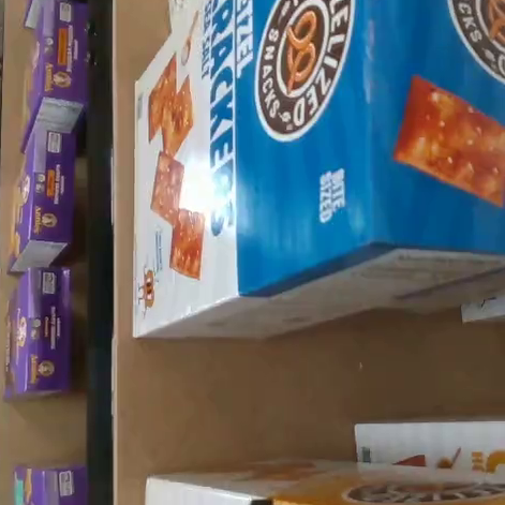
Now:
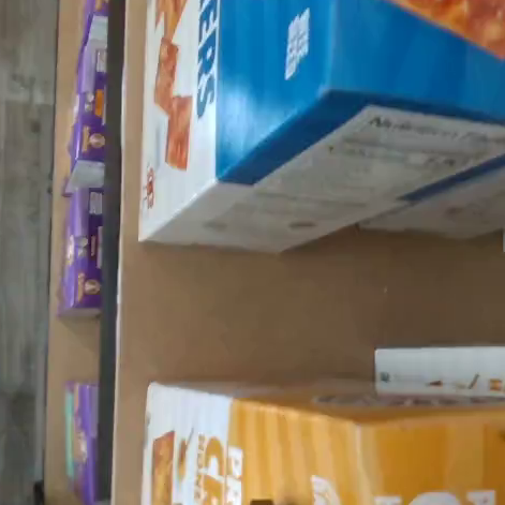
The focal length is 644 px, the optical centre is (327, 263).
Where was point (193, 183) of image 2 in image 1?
[209, 293]
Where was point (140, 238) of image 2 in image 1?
[135, 335]
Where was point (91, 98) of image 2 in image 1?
[43, 178]
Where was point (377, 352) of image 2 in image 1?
[357, 427]
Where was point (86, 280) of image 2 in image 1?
[39, 362]
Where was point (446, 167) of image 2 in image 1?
[441, 279]
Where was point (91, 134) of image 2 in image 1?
[43, 214]
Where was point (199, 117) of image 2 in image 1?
[215, 235]
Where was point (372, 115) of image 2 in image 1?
[397, 253]
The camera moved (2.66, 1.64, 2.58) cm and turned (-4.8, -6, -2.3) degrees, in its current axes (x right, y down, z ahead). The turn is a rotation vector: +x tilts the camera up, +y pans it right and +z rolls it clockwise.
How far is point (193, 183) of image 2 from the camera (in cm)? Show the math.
Match in image 1: (209, 293)
Lens distortion: small
Corrected for the turn = (209, 293) rotated by (4.8, 6, 2.3) degrees = (278, 236)
Disparity in x = 278 - 193 = 85 px
Pixels from centre = 278 - 327 = -49 px
Depth = (focal length × move right - pixels from centre × move ahead) / disparity = (644 × 2.66 - (-49) × 2.58) / 85 = (1713.04 - (-126.42)) / 85 = 1839.46 / 85 = 21.6 cm
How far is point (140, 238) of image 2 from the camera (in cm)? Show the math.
Match in image 1: (135, 335)
Lens distortion: small
Corrected for the turn = (135, 335) rotated by (4.8, 6, 2.3) degrees = (206, 273)
Disparity in x = 206 - 140 = 66 px
Pixels from centre = 206 - 327 = -121 px
Depth = (focal length × move right - pixels from centre × move ahead) / disparity = (644 × 2.66 - (-121) × 2.58) / 66 = (1713.04 - (-312.18)) / 66 = 2025.22 / 66 = 30.7 cm
